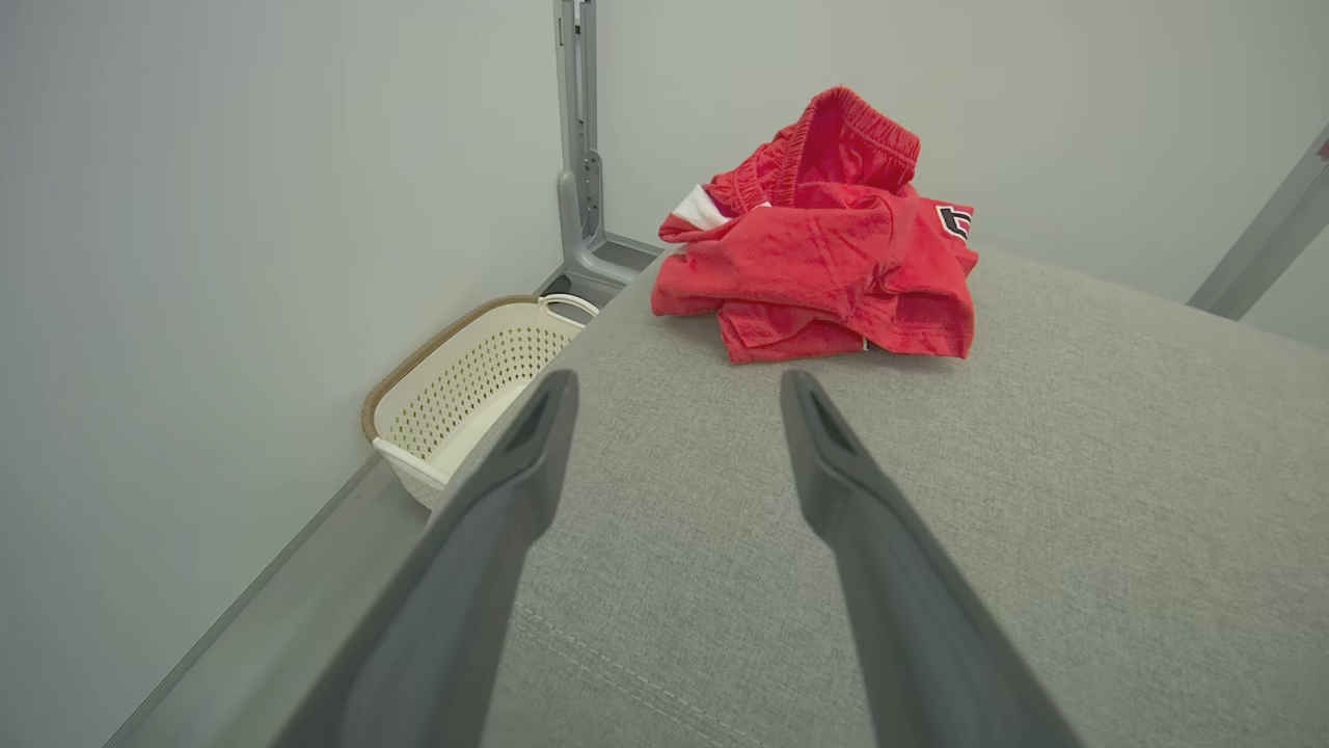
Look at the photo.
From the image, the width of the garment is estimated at nine inches.
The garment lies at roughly eleven inches from the camera.
